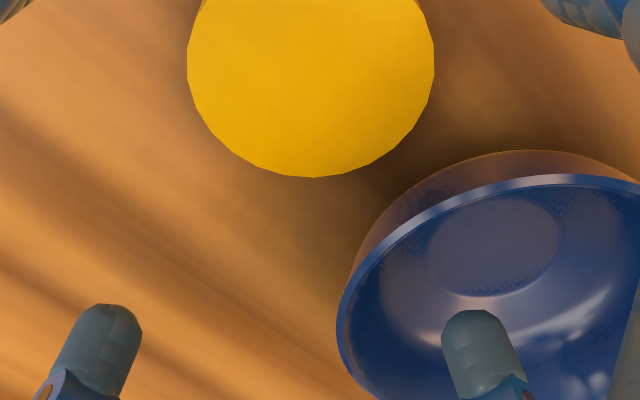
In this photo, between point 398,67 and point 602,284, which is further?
point 602,284

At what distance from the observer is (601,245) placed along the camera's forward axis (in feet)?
0.660

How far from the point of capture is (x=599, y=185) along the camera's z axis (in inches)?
5.89

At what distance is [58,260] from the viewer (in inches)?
8.54

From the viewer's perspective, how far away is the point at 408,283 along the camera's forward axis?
212 mm

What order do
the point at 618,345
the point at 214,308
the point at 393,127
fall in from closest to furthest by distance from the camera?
the point at 393,127 < the point at 618,345 < the point at 214,308

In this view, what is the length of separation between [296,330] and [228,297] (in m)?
0.032

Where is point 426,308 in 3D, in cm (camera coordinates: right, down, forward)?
(3.8, 3.9, 22.0)

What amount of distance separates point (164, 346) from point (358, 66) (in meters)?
0.149

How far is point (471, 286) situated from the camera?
0.219 metres

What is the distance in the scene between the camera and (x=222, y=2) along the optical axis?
0.478ft

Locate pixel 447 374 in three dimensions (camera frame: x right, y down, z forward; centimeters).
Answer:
(4.6, 6.3, 22.1)

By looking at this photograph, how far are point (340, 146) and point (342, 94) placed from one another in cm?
1.6

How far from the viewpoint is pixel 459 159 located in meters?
0.194

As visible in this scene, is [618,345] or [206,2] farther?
[618,345]

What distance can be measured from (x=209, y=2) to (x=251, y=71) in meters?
0.020

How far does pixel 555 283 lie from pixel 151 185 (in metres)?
0.143

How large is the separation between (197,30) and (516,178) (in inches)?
3.40

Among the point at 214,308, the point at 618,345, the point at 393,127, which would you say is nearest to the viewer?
the point at 393,127

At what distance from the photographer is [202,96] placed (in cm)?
16.1

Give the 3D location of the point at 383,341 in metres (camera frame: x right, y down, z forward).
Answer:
(0.022, 0.049, 0.211)

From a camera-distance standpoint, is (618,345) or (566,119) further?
(618,345)

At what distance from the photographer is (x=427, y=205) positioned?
15.7 centimetres
